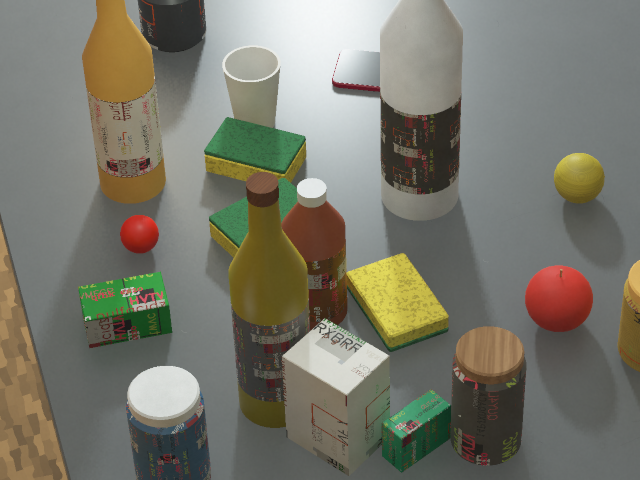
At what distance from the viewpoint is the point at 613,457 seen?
1.943m

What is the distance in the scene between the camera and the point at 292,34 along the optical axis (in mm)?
2446

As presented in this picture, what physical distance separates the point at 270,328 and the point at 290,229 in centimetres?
15.3

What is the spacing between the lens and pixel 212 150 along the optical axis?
7.357 ft

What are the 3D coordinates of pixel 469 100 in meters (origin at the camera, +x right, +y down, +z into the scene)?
(0.179, -0.167, 2.345)

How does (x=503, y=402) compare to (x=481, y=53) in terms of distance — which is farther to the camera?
(x=481, y=53)

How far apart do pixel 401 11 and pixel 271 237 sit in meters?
0.337

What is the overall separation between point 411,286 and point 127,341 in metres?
0.307

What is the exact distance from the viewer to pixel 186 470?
1.878 meters

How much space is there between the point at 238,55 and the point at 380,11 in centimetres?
26.4

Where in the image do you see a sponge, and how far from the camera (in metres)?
(397, 302), 2.070 metres

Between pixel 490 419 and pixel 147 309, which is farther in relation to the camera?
pixel 147 309

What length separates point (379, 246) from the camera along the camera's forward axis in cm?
216.8

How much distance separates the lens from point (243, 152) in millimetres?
2238

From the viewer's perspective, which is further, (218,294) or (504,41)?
(504,41)

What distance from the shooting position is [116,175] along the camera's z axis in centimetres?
220.2

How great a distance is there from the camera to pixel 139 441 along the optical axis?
185.5 cm

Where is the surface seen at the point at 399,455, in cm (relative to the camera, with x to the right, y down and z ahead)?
(7.8, 21.1, 192.0)
